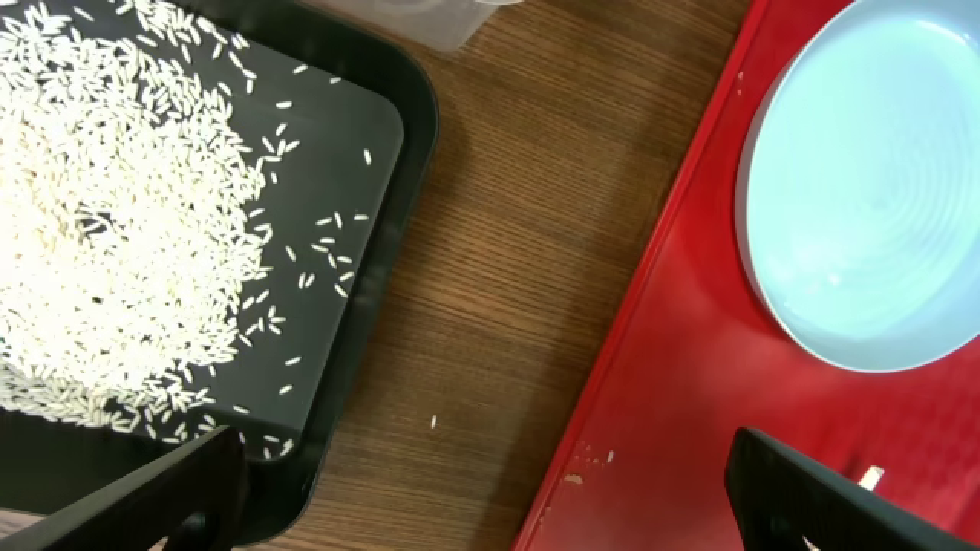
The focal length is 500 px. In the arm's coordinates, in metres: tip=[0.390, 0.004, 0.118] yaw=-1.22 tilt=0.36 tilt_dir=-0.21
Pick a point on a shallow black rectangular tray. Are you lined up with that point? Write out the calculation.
Shallow black rectangular tray: at (63, 459)
Going straight down, the gripper lands at: (432, 309)
Offset right in the picture ≈ -0.141 m
Offset up in the picture ≈ -0.052 m
Picture right, in the arm's axes = (cos(yaw), sin(yaw)) = (cos(-1.22), sin(-1.22)) = (0.344, -0.939)
Picture up, in the arm's axes = (-sin(yaw), cos(yaw)) = (0.939, 0.344)
Move = offset right × picture right + offset up × picture up = -0.141 × (0.344, -0.939) + (-0.052) × (0.939, 0.344) = (-0.097, 0.115) m
New position = tip + move = (0.390, 0.004) + (-0.097, 0.115) = (0.293, 0.119) m
Distance to move = √((-0.097)² + 0.115²) = 0.150 m
Lined up (within 0.02 m)? 0.150 ≥ 0.02, so no
